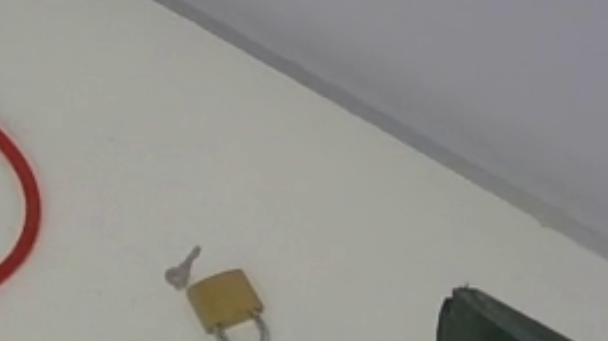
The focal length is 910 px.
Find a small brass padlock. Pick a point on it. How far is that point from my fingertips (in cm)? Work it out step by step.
Where the fingertips would meet: pixel (175, 304), depth ≈ 14.9 cm
Small brass padlock: pixel (223, 300), depth ≈ 69.6 cm
Ahead = object depth - fingertip depth = 69.6 - 14.9 = 54.7 cm
Right of the fingertips ≈ 3.2 cm
Down from the fingertips ≈ 6.2 cm
Straight-line distance = √(ahead² + right² + down²) = √(54.7² + 3.2² + 6.2²) = 55.1 cm
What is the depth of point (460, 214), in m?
0.78
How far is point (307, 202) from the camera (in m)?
0.78
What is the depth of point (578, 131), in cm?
72.8
